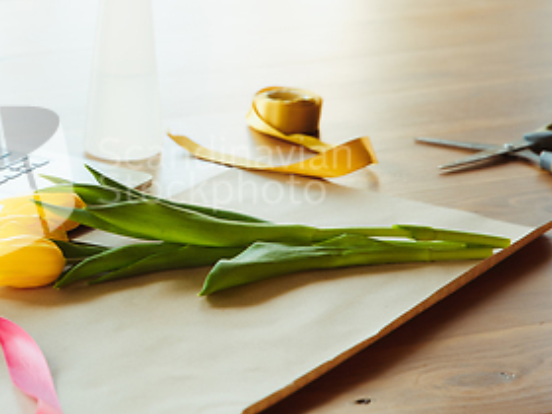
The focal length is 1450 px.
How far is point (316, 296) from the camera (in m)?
0.973
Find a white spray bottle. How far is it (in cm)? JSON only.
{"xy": [129, 8], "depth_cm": 121.3}
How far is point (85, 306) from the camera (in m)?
0.975
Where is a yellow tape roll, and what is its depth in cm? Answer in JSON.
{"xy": [292, 129], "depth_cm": 126.4}
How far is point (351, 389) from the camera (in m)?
0.889
